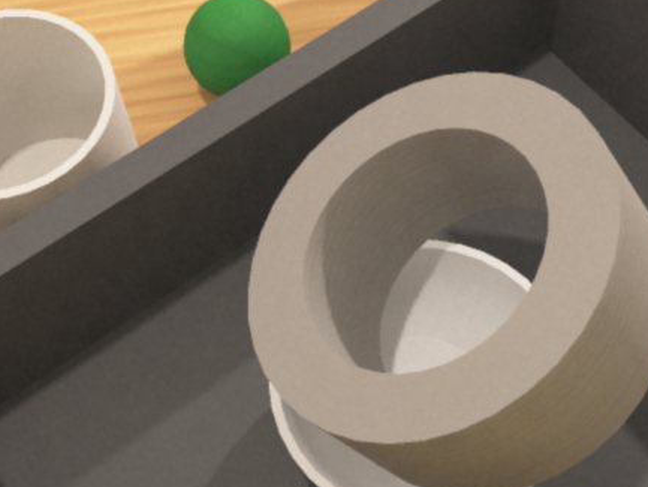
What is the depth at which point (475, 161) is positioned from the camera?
0.338 metres

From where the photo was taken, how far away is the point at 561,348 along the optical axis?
273 mm

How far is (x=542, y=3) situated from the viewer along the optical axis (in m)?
0.434

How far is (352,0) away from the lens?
1.582 feet

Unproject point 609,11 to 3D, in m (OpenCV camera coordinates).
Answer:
(0.105, -0.086, 0.411)

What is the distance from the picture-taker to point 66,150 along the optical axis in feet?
1.463

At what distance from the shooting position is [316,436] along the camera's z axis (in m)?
0.372

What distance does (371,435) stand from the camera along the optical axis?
0.290 m

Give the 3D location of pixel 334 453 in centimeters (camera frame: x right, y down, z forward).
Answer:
(0.3, 7.0, 37.2)

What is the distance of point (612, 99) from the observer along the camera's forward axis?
44.3cm

